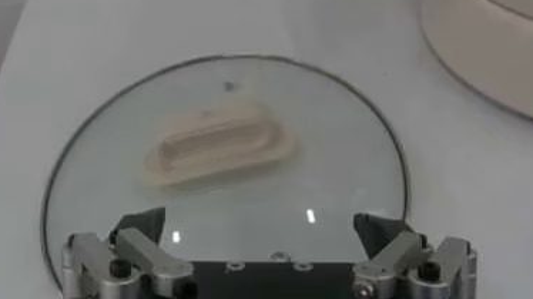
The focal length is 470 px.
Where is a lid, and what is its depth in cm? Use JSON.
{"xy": [241, 140], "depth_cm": 34.4}
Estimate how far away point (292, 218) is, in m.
0.331
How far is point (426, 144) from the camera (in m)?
0.373
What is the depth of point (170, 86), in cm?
43.8
